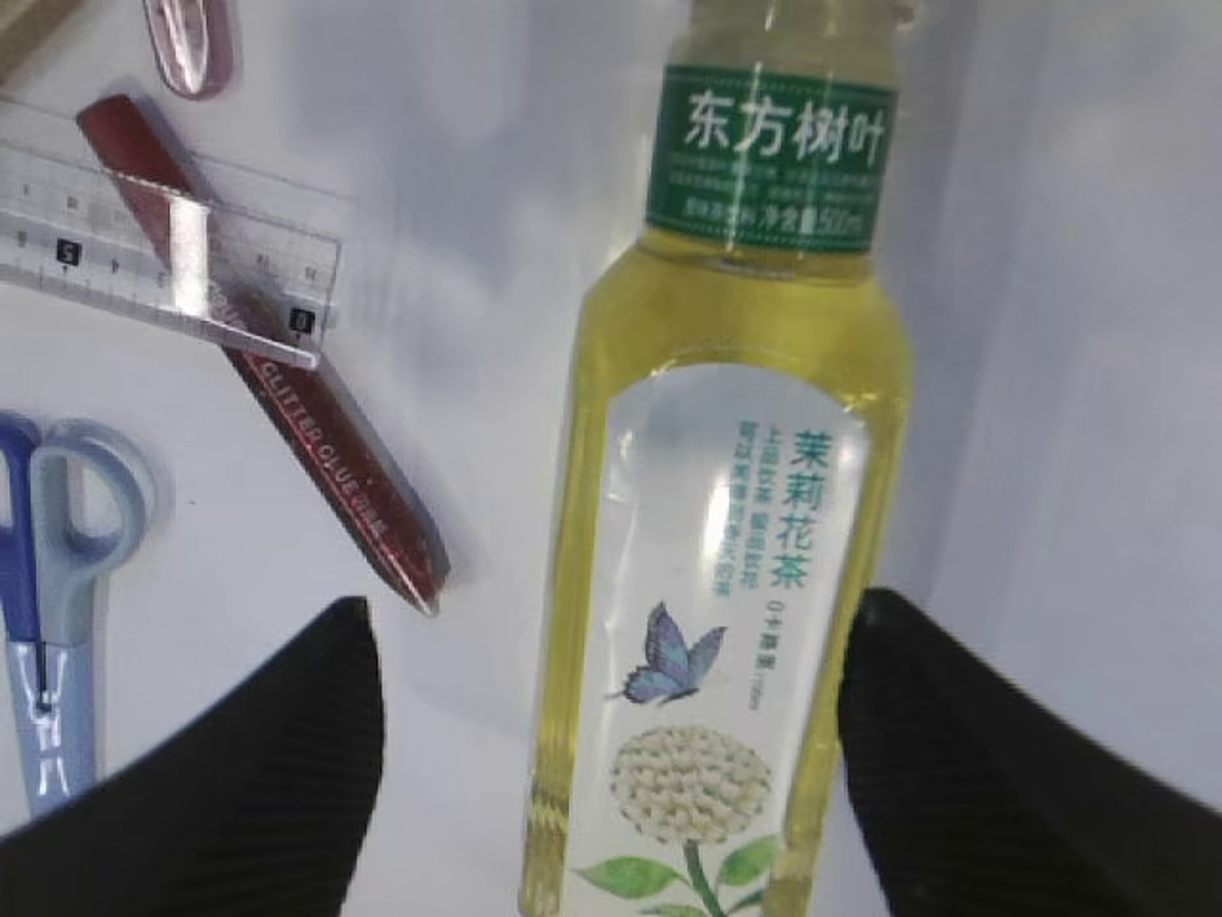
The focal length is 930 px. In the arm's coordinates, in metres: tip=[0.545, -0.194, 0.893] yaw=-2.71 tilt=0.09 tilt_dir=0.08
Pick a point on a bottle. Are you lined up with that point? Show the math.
Bottle: at (736, 497)
Spot straight below the gripper: (622, 486)
Offset right in the image ~ 0.018 m
Offset up in the image ~ -0.001 m
Image right, in the arm's axes = (cos(yaw), sin(yaw)) = (cos(-2.71), sin(-2.71)) = (-0.908, -0.418)
Image up, in the arm's axes = (-sin(yaw), cos(yaw)) = (0.418, -0.908)
Move = offset right * image right + offset up * image up = 0.018 * (-0.908, -0.418) + (-0.001) * (0.418, -0.908) = (-0.017, -0.007) m
Goal = tip + move = (0.545, -0.194) + (-0.017, -0.007) = (0.528, -0.201) m
Length of the move = sqrt((-0.017)**2 + (-0.007)**2) = 0.018 m
Lined up (within 0.02 m)? 0.018 < 0.02, so yes
